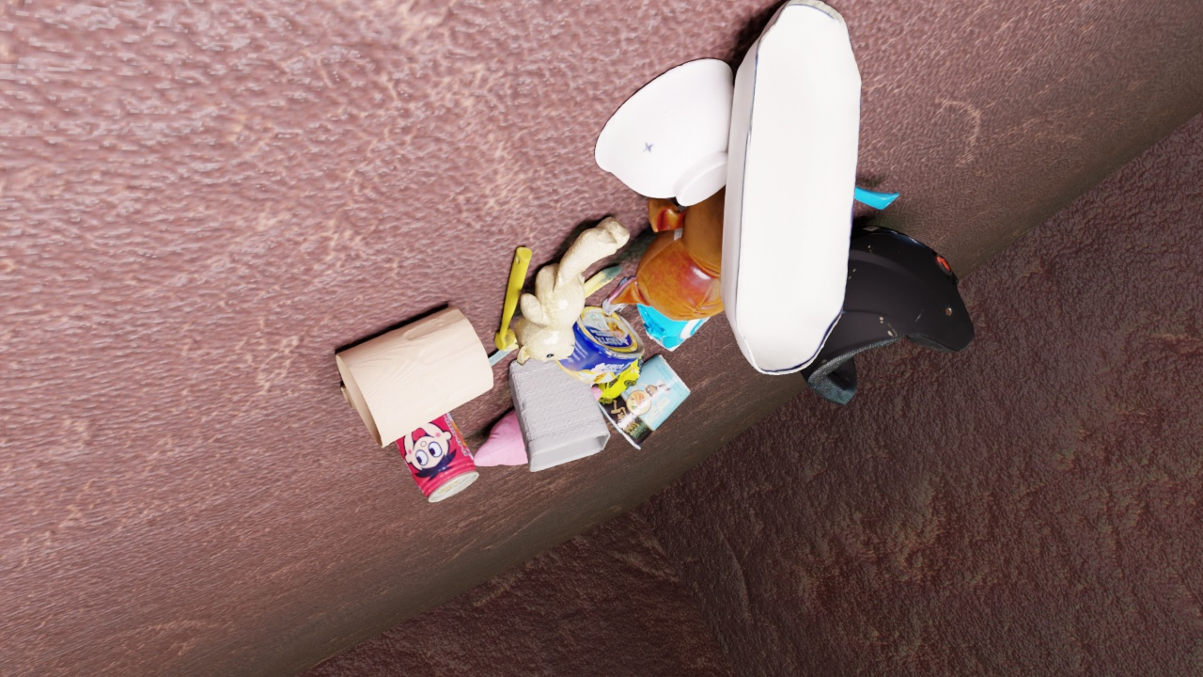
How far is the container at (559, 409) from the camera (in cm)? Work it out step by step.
Opposite edges: (534, 359), (560, 465)
True span parallel to the image plane ≈ 12.4 cm
Span in the image = √((560 - 534)² + (465 - 359)²) = 109 px
Focal length ≈ 860 px
Distance from the camera = focal length × true span / span in the image = 860 × 12.4 / 109 = 97.8 cm
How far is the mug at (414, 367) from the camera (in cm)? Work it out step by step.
Opposite edges: (351, 404), (478, 336)
True span parallel to the image plane ≈ 12.2 cm
Span in the image = √((478 - 351)² + (404 - 336)²) = 144 px
Distance from the camera = focal length × true span / span in the image = 860 × 12.2 / 144 = 72.9 cm
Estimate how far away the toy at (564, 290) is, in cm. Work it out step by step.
Opposite edges: (603, 218), (531, 359)
True span parallel to the image plane ≈ 14.1 cm
Span in the image = √((603 - 531)² + (359 - 218)²) = 158 px
Distance from the camera = focal length × true span / span in the image = 860 × 14.1 / 158 = 76.7 cm
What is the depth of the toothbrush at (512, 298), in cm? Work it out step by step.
Opposite edges: (522, 246), (502, 350)
True span parallel to the image plane ≈ 9.7 cm
Span in the image = √((522 - 502)² + (350 - 246)²) = 106 px
Distance from the camera = focal length × true span / span in the image = 860 × 9.7 / 106 = 78.7 cm
